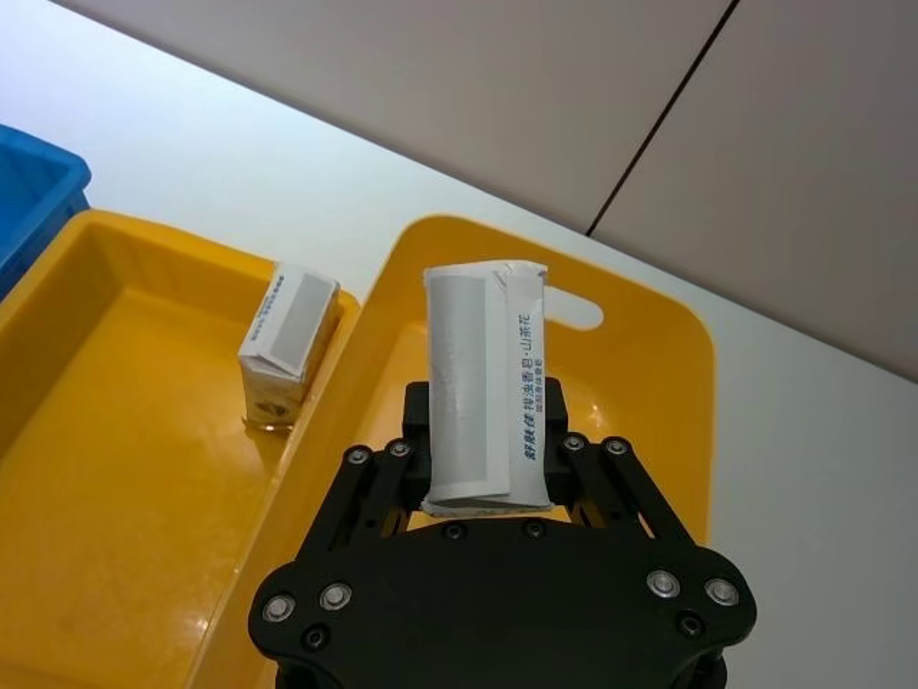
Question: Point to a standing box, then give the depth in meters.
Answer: (287, 336), 0.28 m

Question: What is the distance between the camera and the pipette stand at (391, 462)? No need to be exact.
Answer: I don't see a pipette stand.

